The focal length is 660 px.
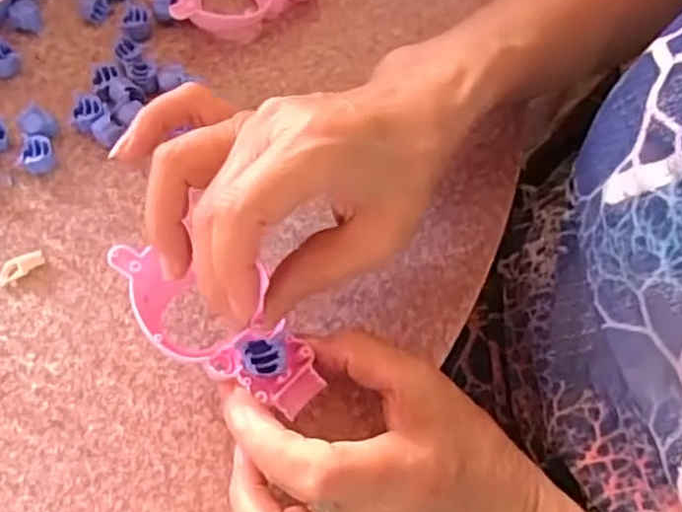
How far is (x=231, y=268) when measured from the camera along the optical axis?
0.760 ft

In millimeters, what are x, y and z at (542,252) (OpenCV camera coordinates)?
(95, -1, 336)

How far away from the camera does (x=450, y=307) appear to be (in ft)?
1.102

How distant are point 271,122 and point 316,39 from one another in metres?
0.189

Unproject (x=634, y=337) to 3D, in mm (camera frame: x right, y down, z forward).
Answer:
(106, 31, 261)

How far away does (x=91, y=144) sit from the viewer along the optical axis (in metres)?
0.358

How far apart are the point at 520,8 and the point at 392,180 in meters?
0.129

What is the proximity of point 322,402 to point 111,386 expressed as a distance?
9.9 cm

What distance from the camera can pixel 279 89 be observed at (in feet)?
1.284

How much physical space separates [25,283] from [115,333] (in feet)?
0.181

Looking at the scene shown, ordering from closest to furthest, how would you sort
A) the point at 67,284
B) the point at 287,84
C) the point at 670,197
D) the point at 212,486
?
the point at 670,197
the point at 212,486
the point at 67,284
the point at 287,84

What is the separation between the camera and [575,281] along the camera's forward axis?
30.8 cm

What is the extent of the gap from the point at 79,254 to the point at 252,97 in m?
0.136

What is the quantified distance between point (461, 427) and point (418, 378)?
2.6 centimetres

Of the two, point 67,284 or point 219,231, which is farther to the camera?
point 67,284

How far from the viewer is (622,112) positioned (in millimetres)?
285

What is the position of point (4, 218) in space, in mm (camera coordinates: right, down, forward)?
(-178, -20, 330)

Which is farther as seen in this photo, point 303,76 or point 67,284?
point 303,76

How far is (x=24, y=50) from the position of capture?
388 millimetres

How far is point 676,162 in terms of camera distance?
0.254 meters

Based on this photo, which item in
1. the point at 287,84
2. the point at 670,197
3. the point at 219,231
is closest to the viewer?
the point at 219,231

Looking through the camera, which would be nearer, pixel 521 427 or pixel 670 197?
pixel 670 197

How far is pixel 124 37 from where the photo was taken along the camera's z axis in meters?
0.387
